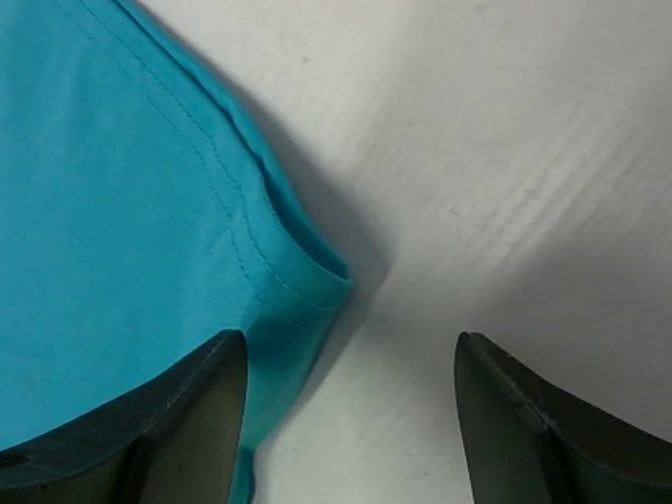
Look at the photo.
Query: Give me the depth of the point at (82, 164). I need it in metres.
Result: 0.221
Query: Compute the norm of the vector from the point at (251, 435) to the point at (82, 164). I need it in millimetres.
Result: 112
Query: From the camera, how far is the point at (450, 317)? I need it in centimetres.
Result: 14.9
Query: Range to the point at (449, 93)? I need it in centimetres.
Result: 14.5
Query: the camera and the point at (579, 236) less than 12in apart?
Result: Yes
